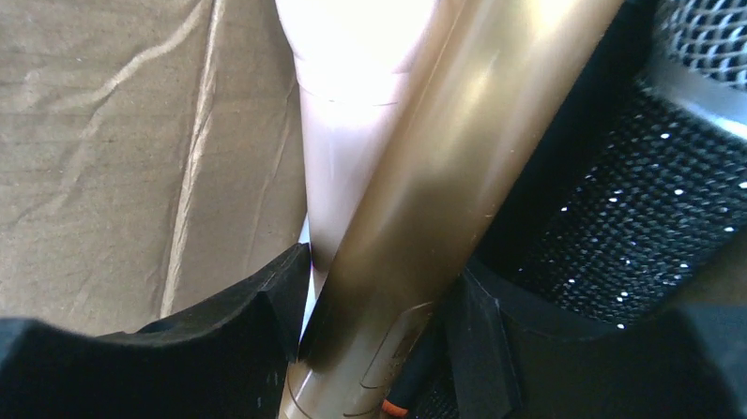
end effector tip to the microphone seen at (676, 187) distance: 9.7 cm
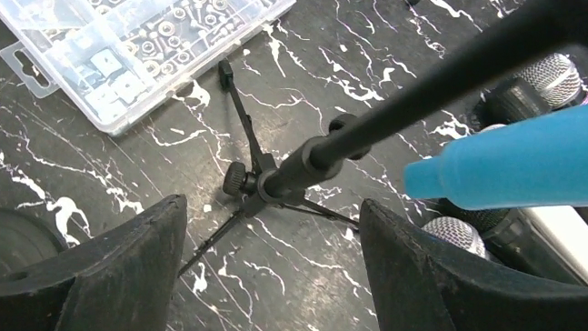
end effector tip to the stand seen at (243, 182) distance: 11.0 cm
